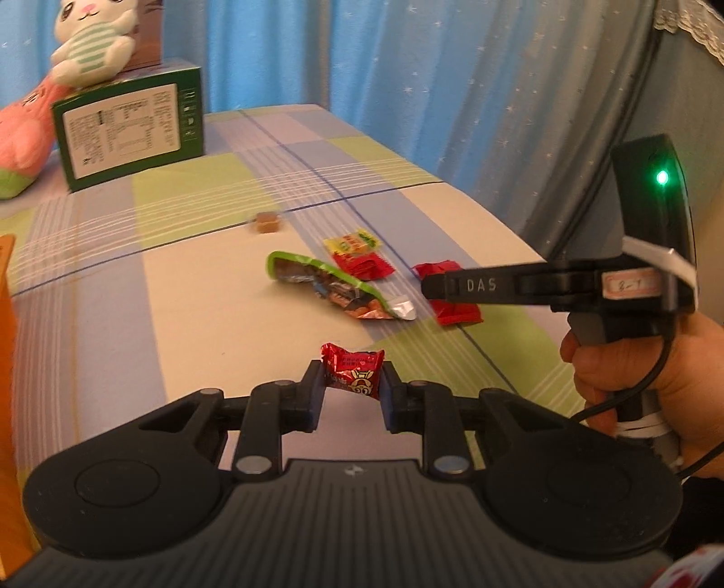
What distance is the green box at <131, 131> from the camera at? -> 12.9 inches.
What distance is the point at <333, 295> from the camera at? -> 9.7 inches.
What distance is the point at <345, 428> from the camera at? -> 7.5 inches.
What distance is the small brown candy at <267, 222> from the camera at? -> 12.3 inches.
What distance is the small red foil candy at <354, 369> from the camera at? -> 5.8 inches.
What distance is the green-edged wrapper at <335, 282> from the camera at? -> 9.5 inches.
